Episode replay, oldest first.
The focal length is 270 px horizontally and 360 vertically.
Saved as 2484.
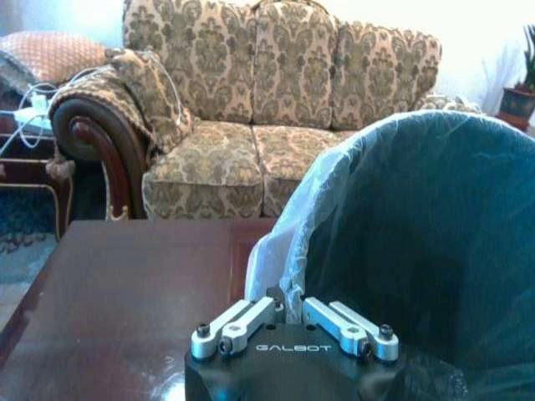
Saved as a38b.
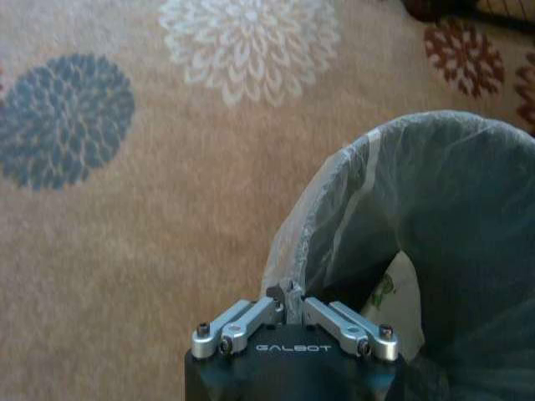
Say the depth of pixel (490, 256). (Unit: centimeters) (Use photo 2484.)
Close to 26.9 centimeters.
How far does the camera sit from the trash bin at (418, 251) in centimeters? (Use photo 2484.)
Depth: 29.7 centimeters.
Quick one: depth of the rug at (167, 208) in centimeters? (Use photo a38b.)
Looks like 50.8 centimeters.
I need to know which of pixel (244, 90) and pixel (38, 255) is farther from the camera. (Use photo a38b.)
It would be pixel (244, 90).
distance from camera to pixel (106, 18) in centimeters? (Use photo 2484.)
Pixel (106, 18) sits about 169.5 centimeters away.
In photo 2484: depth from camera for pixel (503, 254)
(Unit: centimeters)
About 26.1 centimeters from the camera.
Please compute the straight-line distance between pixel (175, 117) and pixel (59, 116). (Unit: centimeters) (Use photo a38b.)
The distance is about 23.2 centimeters.
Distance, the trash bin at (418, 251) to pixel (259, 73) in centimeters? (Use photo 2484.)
The distance is about 151.7 centimeters.
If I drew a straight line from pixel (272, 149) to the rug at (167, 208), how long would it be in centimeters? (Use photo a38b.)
Just about 22.8 centimeters.
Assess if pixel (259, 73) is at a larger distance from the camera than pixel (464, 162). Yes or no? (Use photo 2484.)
Yes
